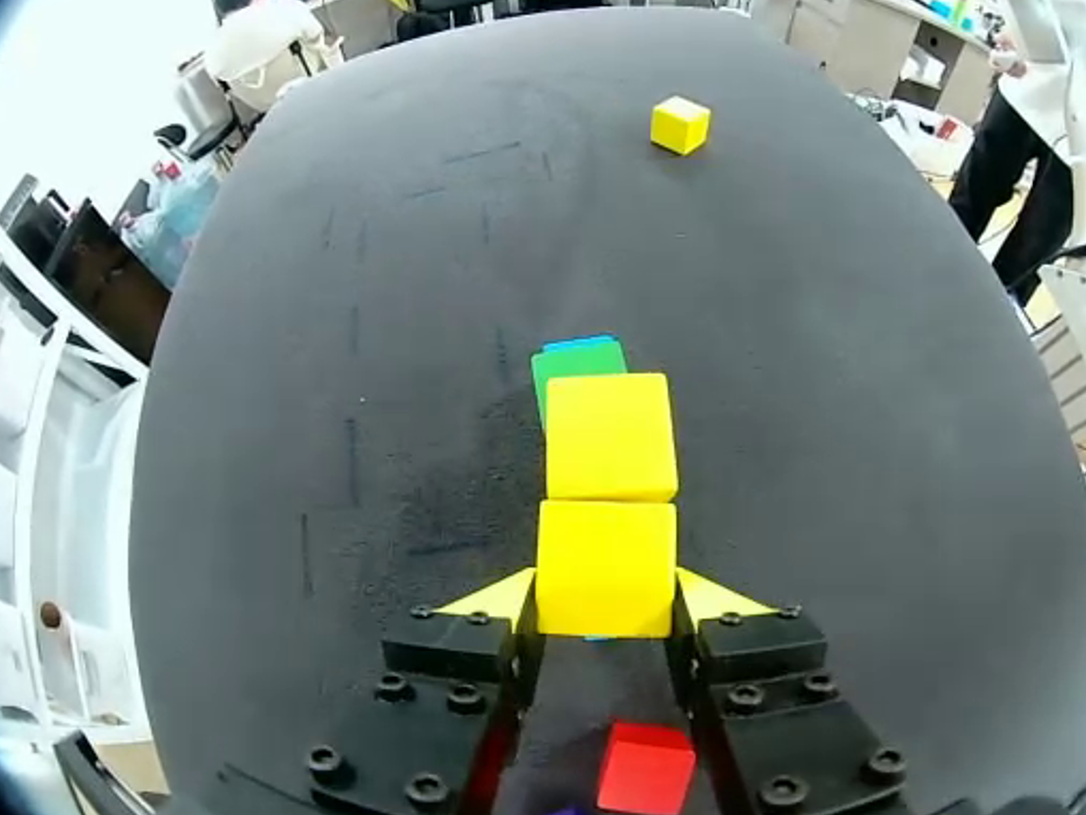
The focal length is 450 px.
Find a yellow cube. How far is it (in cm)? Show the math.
Position in the image: (609, 553)
Edge pixels: (536, 569), (675, 569)
Size in the image = 675 - 536 = 139 px
Physical size ≈ 3.2 cm
Distance = focal length × physical size / size in the image = 450 × 3.2 / 139 = 10.4 cm
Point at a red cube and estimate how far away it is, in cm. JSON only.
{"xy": [651, 758], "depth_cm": 12.1}
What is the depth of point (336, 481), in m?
0.191
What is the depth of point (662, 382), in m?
0.105
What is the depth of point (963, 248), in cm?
26.2
